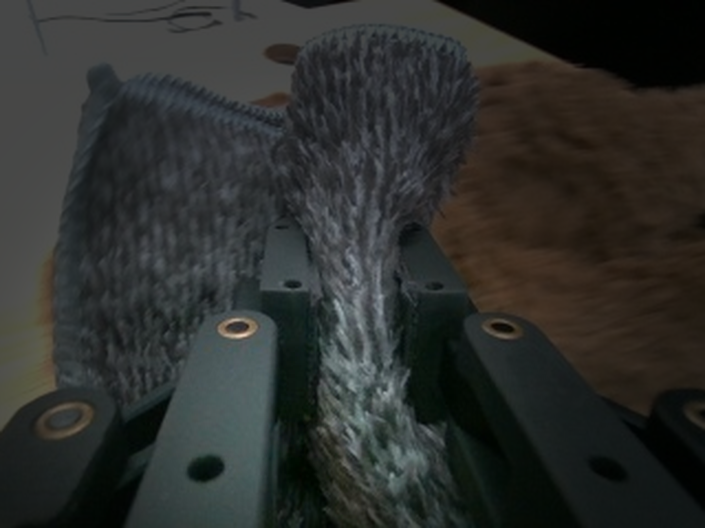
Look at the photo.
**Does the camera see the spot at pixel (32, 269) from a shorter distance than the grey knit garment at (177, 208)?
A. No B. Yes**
A.

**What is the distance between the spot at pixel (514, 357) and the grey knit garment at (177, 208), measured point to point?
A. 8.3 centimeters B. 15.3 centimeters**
A.

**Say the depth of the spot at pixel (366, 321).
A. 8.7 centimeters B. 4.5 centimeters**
A.

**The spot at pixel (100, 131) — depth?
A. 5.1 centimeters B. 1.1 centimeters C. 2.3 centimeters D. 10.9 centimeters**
D.

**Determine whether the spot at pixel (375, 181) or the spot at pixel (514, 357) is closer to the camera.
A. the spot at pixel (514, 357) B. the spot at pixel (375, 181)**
A.

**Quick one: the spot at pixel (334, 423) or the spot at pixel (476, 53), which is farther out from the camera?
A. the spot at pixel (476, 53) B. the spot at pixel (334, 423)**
A.

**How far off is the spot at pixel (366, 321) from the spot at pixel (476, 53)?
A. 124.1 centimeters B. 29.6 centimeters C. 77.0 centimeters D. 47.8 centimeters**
D.

